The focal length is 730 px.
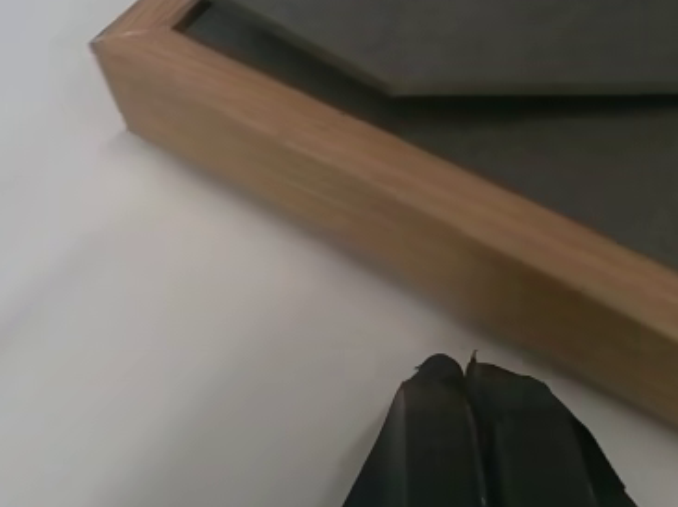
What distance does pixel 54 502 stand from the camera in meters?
0.100

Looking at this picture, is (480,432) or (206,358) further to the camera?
(206,358)

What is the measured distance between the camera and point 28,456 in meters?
0.104

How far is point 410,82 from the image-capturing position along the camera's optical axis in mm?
98

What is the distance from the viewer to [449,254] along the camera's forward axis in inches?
3.80

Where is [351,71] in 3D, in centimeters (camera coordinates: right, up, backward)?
(0.2, 2.5, -10.2)

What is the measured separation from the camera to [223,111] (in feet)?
0.355

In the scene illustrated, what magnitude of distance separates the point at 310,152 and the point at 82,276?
4.4 centimetres

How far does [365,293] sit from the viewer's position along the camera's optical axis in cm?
11.3

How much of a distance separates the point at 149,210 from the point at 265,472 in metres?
0.051

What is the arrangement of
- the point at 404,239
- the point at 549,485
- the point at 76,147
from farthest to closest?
the point at 76,147, the point at 404,239, the point at 549,485

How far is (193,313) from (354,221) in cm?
3.0

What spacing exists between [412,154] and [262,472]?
0.157 ft

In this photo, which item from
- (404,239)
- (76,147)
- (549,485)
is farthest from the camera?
(76,147)

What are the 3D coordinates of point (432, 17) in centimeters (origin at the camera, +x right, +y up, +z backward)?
(1.3, 3.3, -10.6)

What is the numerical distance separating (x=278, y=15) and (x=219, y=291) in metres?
0.042

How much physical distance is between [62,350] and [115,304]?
10 mm

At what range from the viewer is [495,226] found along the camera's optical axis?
92 millimetres

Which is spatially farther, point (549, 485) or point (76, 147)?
point (76, 147)

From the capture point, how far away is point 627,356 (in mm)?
88

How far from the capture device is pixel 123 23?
12.1cm

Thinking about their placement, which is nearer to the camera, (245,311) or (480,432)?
(480,432)

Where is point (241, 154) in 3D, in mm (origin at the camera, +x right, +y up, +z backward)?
(-14, 14, -112)
